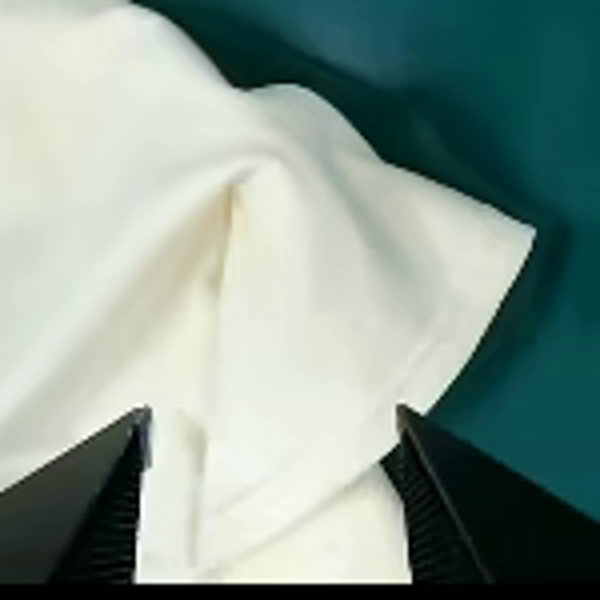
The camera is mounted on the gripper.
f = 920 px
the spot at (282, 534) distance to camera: 337mm
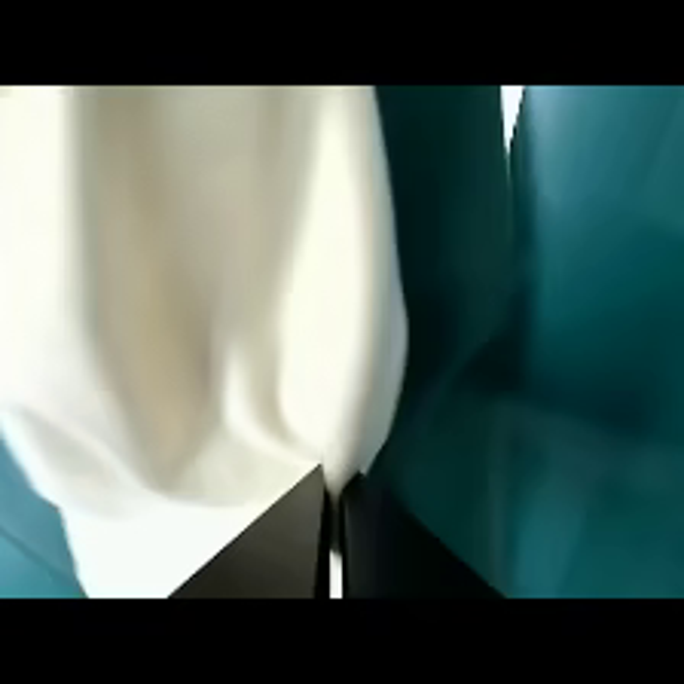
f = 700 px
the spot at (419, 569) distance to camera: 113mm
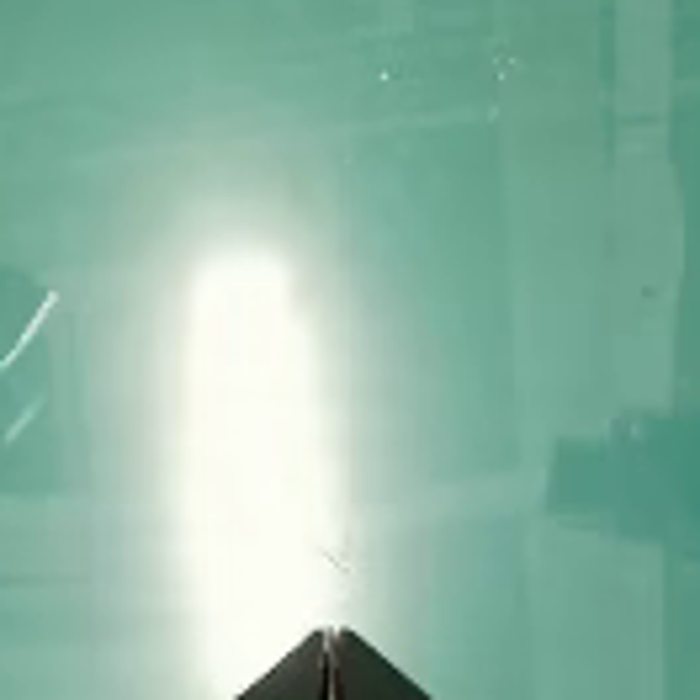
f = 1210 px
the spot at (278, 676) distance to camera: 146mm
